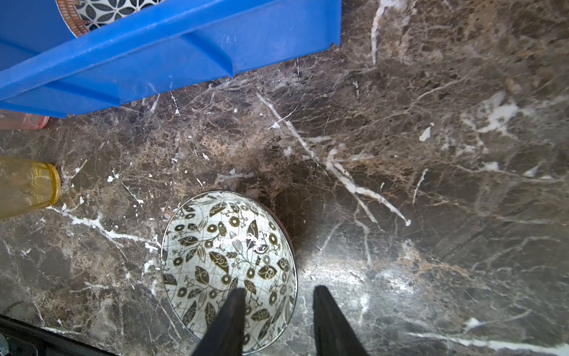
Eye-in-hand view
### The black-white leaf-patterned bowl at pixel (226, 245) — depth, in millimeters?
212 millimeters

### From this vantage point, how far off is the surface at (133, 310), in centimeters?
26.4 centimeters

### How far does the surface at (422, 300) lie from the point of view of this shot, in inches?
6.8 inches

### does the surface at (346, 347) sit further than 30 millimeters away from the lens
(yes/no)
yes

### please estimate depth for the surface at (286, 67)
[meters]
0.198 meters

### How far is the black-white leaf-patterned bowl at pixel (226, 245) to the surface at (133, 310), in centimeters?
17.0 centimeters

